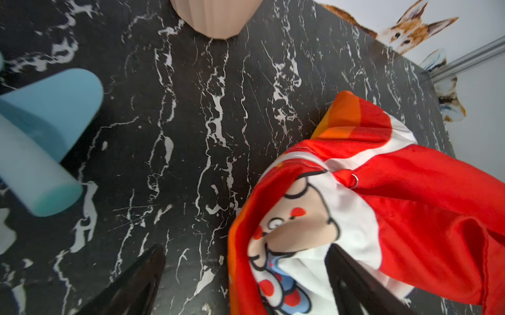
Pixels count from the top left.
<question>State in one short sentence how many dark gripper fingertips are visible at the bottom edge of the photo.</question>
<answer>Two dark gripper fingertips are visible.</answer>
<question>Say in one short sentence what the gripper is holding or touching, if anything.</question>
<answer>The gripper is at a piece of red and white cloth with a cartoon print.</answer>
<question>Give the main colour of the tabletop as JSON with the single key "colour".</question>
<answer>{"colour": "black"}</answer>
<question>What side-to-side motion aligns the claw with the spot at (41, 136)? Use cm. Spell it out.</question>
<answer>left: sixteen centimetres</answer>
<question>Along the gripper's forward direction, how far do the fingertips have left to the spot at (41, 136)? Use cm. Spell it out.</question>
<answer>seven centimetres</answer>
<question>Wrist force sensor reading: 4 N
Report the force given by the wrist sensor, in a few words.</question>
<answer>4 N</answer>
